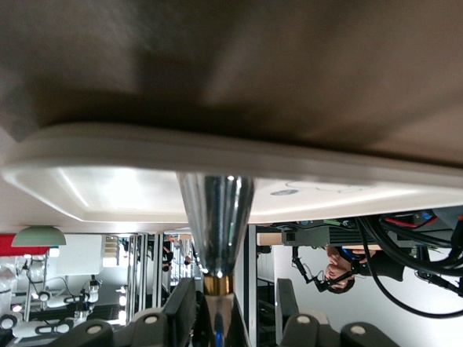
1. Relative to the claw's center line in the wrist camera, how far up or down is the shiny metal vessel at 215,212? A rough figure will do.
up: 6 cm
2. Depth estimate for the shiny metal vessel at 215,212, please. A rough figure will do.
roughly 13 cm
